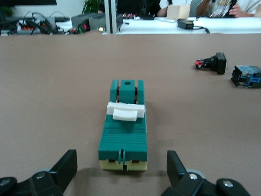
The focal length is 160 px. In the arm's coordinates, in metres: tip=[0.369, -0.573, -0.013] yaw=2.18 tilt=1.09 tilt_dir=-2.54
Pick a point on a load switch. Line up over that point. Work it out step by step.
Load switch: at (124, 130)
Going straight down, the gripper lands at: (121, 159)
Offset right in the picture ≈ 0.003 m
Offset up in the picture ≈ 0.010 m
Picture right, in the arm's axes = (cos(yaw), sin(yaw)) = (cos(2.18), sin(2.18)) = (-0.572, 0.820)
Picture up, in the arm's axes = (-sin(yaw), cos(yaw)) = (-0.820, -0.572)
Move = offset right × picture right + offset up × picture up = 0.003 × (-0.572, 0.820) + 0.010 × (-0.820, -0.572) = (-0.010, -0.003) m
Target = tip + move = (0.369, -0.573) + (-0.010, -0.003) = (0.359, -0.576) m
Distance to move = √((-0.010)² + (-0.003)²) = 0.010 m
Lined up to begin with (within 0.02 m)? 0.010 < 0.02, so yes
